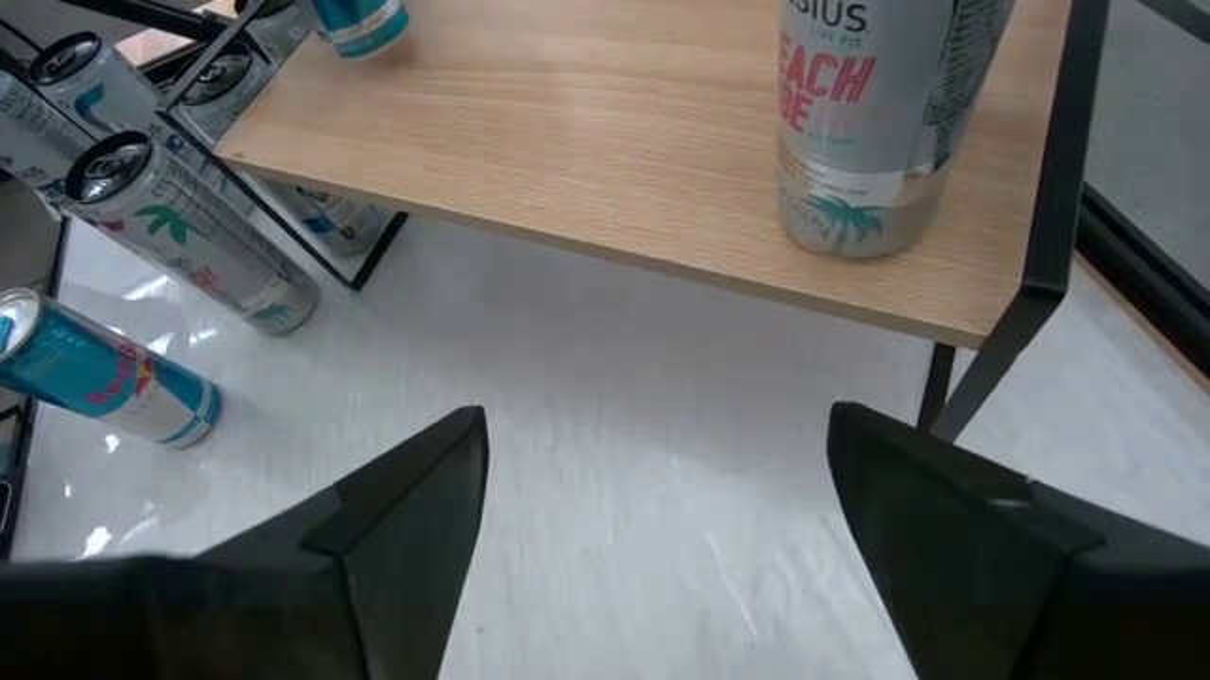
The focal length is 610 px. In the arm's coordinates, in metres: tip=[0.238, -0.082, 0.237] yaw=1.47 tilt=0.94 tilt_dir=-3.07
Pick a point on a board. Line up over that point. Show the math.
Board: pixel (624, 153)
Going straight down, the gripper lands at: (729, 628)
Error right in the image ≈ -0.020 m
Error up in the image ≈ 0.176 m
Image right, in the arm's axes = (cos(yaw), sin(yaw)) = (cos(1.47), sin(1.47)) = (0.101, 0.995)
Image up, in the arm's axes = (-sin(yaw), cos(yaw)) = (-0.995, 0.101)
Move = error right × image right + error up × image up = -0.020 × (0.101, 0.995) + 0.176 × (-0.995, 0.101) = (-0.177, -0.002) m
Target = tip + move = (0.238, -0.082) + (-0.177, -0.002) = (0.061, -0.084) m
Length of the move = √((-0.177)² + (-0.002)²) = 0.177 m
Lined up before moving (within 0.02 m)? 0.177 ≥ 0.02, so no
